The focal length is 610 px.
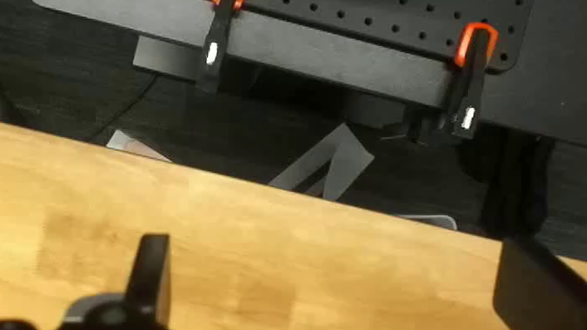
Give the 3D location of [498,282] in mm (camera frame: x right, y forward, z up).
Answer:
(52, 164, -30)

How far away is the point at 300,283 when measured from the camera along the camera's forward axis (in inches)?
25.04

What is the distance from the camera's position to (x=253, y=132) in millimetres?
1460

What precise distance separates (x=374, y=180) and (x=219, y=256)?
0.909 meters

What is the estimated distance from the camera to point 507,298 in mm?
161

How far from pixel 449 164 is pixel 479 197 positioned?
0.109 meters

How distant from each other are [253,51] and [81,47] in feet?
3.047

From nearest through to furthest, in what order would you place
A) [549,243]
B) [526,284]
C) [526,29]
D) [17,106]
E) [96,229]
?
1. [526,284]
2. [96,229]
3. [526,29]
4. [17,106]
5. [549,243]

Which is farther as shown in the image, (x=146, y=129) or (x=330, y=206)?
(x=146, y=129)

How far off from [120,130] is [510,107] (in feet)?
3.257

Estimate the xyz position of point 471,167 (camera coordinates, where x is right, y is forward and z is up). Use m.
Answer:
(0.411, 1.496, -0.007)

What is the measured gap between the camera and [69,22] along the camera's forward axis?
4.654 feet

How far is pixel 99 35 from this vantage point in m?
1.426

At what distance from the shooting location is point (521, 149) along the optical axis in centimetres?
144.4

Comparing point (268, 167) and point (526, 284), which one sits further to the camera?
point (268, 167)

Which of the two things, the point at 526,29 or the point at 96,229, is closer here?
the point at 96,229

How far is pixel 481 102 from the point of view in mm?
665

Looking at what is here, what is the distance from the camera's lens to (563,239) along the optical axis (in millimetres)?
1563

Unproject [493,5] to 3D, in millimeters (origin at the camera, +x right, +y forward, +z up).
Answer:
(198, 648, 160)

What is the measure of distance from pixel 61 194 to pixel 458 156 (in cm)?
109.8

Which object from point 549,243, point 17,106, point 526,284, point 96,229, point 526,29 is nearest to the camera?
point 526,284

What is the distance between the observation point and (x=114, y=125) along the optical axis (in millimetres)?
1433
